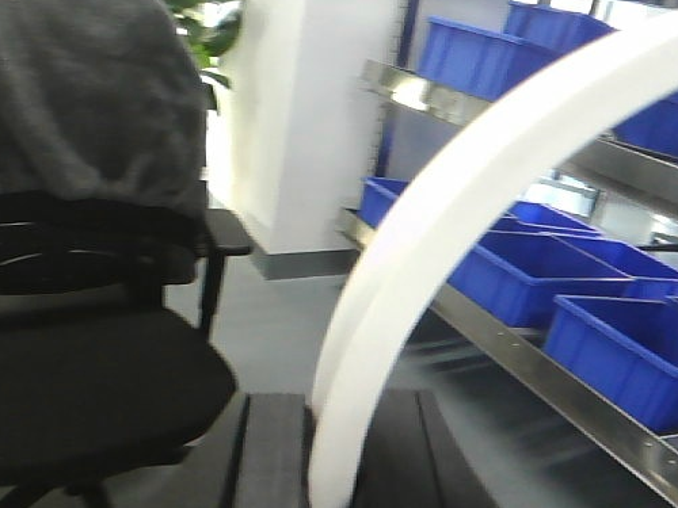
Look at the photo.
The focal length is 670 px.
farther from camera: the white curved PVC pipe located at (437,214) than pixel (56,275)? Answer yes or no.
No.
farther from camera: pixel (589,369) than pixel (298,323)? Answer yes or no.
No.
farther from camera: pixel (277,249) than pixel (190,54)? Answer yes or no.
Yes.
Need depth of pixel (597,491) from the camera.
Approximately 177 cm.
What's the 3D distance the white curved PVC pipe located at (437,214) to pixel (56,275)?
Approximately 143 cm.
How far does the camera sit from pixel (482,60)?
Approximately 173 cm.
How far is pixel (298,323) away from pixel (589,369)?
Approximately 99 cm.
